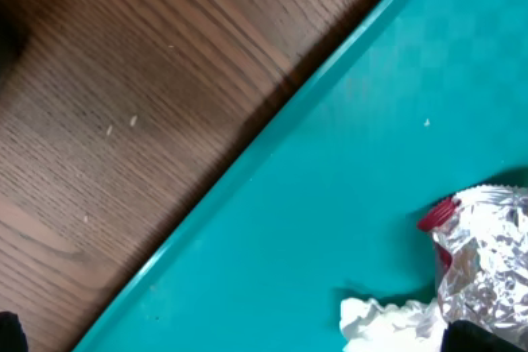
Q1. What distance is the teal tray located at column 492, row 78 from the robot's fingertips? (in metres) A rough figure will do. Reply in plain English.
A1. Straight-line range from the fingertips to the teal tray: 0.20 m.

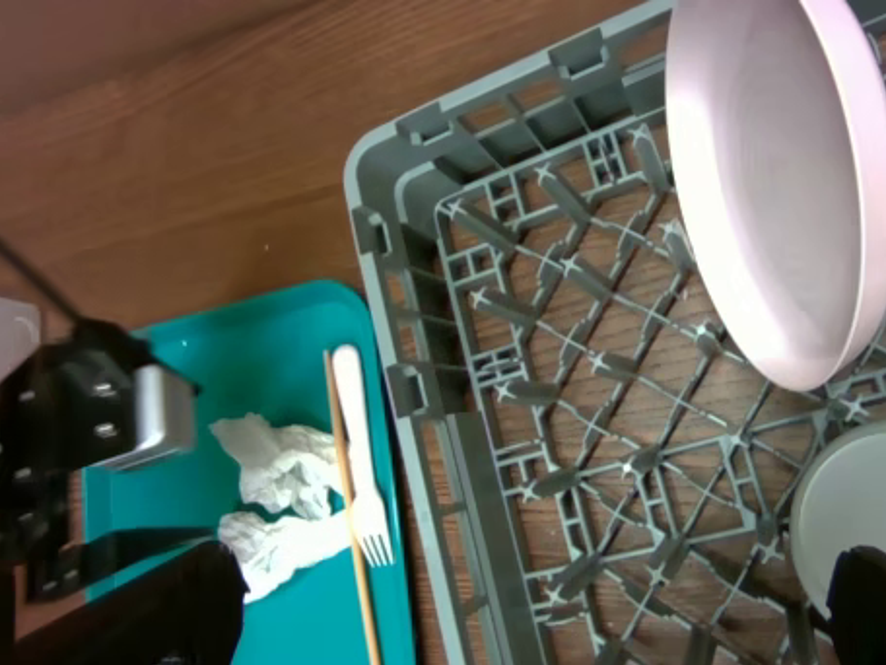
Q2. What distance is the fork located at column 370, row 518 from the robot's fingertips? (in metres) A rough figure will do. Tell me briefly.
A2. Straight-line range from the fingertips to the fork: 0.37 m.

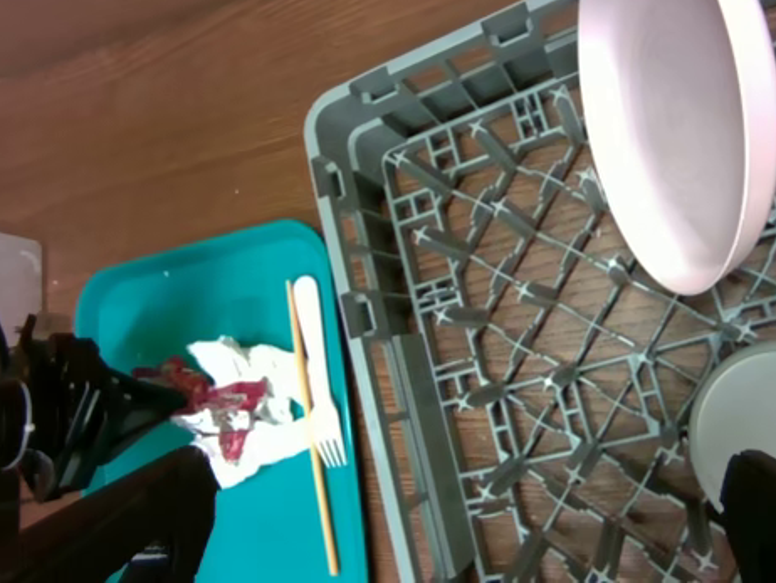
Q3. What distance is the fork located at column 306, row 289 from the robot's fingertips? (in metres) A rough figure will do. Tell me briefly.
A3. Straight-line range from the fingertips to the fork: 0.39 m.

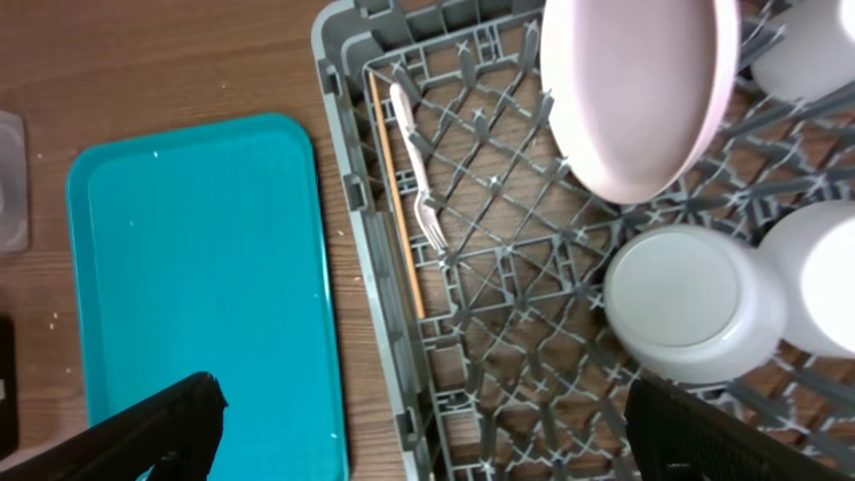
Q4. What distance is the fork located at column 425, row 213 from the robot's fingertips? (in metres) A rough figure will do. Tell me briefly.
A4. Straight-line range from the fingertips to the fork: 0.33 m.

